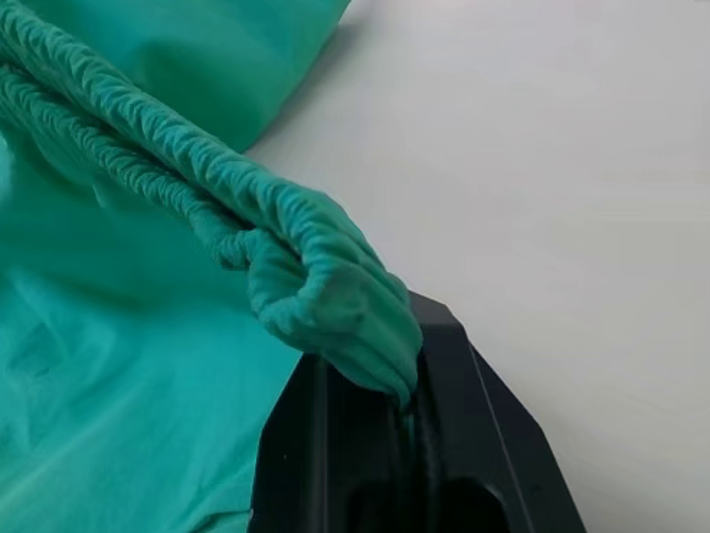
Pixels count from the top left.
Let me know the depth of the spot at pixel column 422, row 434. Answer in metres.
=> About 0.063 metres from the camera.
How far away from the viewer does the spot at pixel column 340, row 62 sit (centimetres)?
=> It's roughly 27.8 centimetres from the lens.
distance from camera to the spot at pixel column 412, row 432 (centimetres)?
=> Depth: 6.4 centimetres.
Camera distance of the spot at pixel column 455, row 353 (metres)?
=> It's 0.069 metres away.
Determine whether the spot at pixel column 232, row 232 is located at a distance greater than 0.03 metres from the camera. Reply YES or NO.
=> YES.
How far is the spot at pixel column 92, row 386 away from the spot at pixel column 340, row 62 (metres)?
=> My estimate is 0.190 metres.
